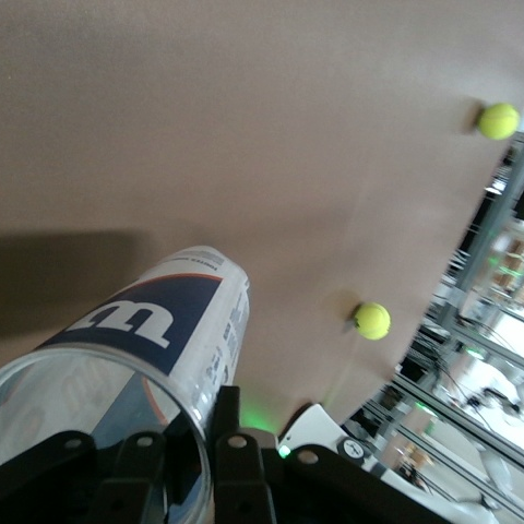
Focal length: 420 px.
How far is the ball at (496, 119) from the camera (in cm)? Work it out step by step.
Physical size ≈ 6.8 cm
Edge pixels: (486, 108), (511, 134)
Apparent size = √((511 - 486)² + (134 - 108)²) = 36 px
Depth = focal length · physical size / apparent size = 420 · 6.8 / 36 = 79.3 cm
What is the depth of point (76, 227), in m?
0.28
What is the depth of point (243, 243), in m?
0.44
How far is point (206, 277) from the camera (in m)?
0.22
